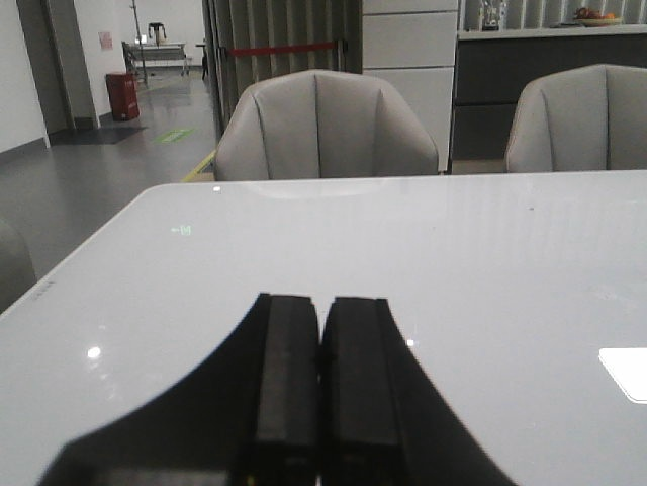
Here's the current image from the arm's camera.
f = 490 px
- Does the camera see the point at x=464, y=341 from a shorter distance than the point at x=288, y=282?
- yes
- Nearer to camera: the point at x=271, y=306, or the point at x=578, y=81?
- the point at x=271, y=306
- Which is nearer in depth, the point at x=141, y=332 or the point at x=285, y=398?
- the point at x=285, y=398
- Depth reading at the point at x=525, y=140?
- 99.4 centimeters
